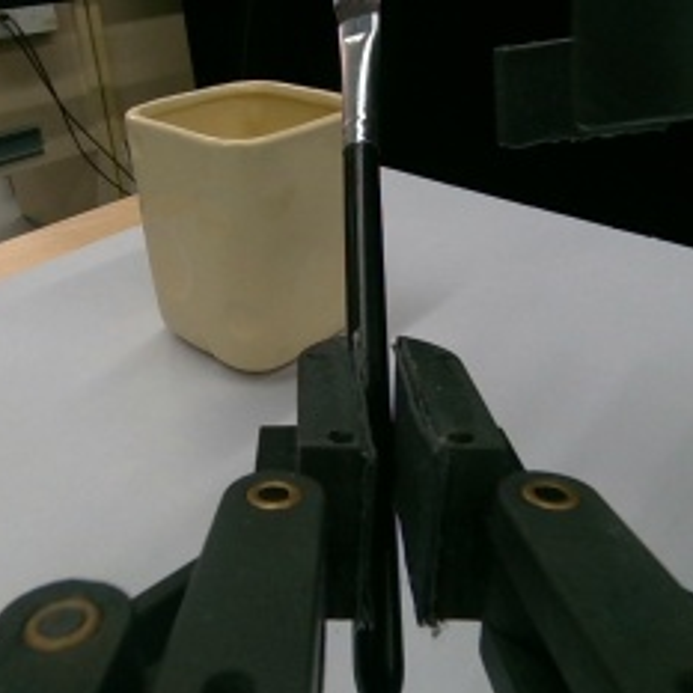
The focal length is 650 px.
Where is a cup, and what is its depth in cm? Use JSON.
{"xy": [272, 194], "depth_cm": 24.2}
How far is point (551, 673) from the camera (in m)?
0.067
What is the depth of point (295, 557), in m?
0.062
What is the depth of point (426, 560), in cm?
8.1
